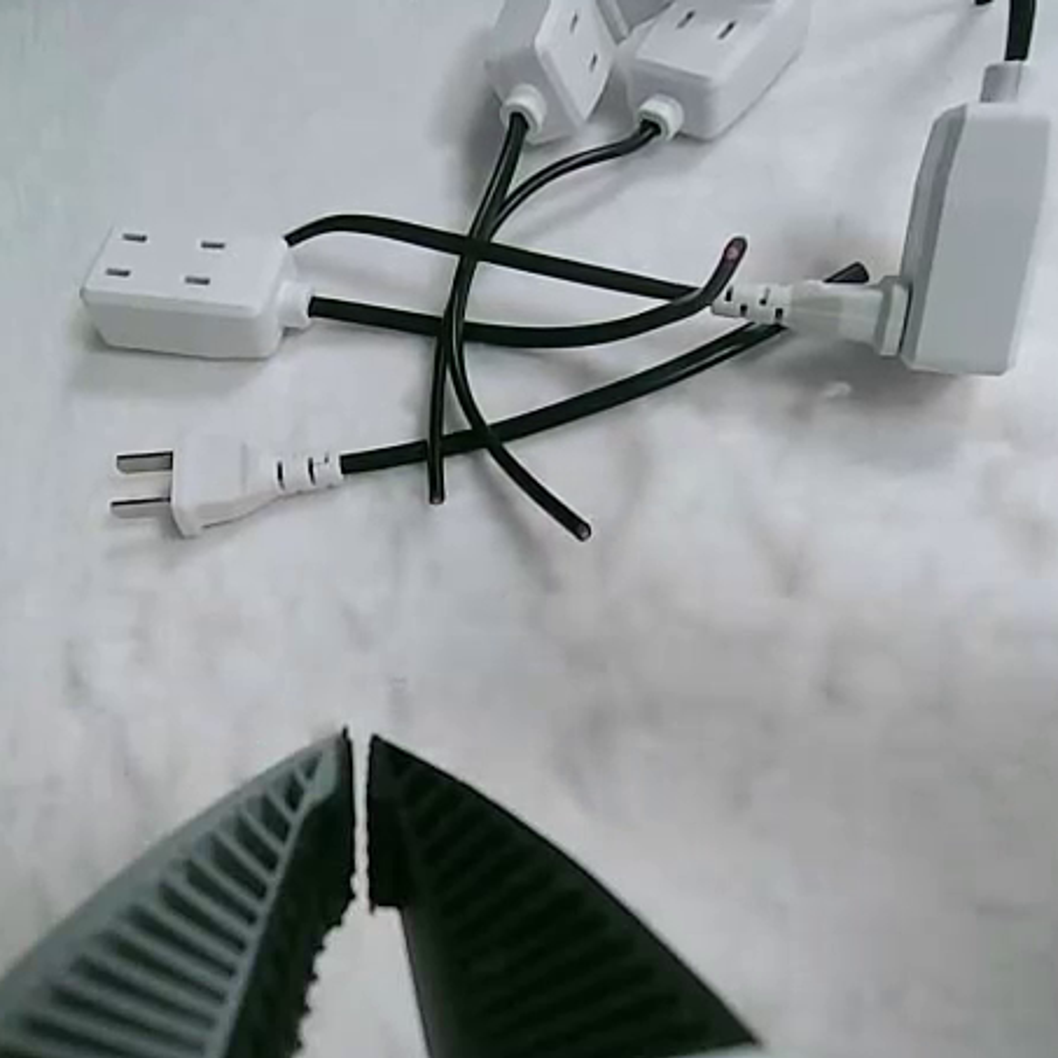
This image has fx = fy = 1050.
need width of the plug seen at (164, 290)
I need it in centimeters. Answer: 3.0
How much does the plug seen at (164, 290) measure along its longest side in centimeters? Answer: 5.5
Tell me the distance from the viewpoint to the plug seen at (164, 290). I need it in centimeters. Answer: 25.6
